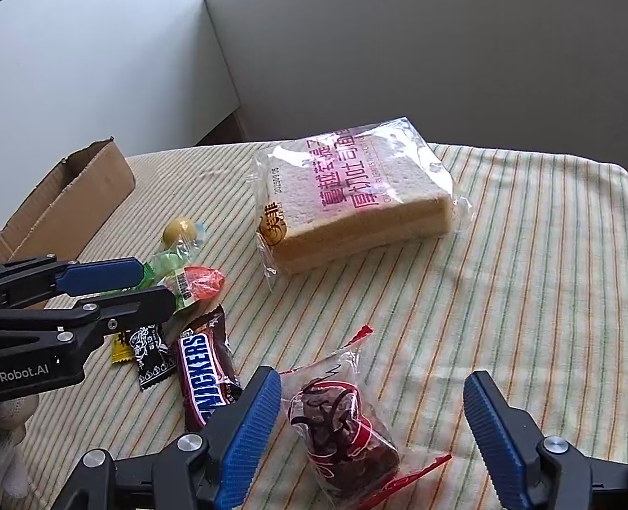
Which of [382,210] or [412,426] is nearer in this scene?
[412,426]

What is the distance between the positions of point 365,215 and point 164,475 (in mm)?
149

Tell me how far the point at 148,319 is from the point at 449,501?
0.161 m

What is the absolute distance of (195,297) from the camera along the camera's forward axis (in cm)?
19.5

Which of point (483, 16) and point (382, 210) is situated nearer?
point (382, 210)

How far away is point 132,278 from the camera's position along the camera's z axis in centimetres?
20.1

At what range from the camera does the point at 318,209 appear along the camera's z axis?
0.599ft

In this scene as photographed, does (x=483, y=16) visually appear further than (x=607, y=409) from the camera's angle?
Yes

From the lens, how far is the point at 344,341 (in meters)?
0.165

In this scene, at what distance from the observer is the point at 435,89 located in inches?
23.30

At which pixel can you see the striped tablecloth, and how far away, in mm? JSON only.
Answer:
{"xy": [565, 296], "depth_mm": 142}

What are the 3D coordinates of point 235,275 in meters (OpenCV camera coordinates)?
(-0.050, 0.012, 0.217)

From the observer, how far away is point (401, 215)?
17.9 cm

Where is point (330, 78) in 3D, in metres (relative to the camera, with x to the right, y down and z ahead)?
(0.022, -0.376, 0.674)

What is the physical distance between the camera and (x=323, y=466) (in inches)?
3.97

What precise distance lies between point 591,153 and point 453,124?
0.958 ft

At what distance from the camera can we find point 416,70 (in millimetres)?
581

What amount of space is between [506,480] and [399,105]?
70.7cm
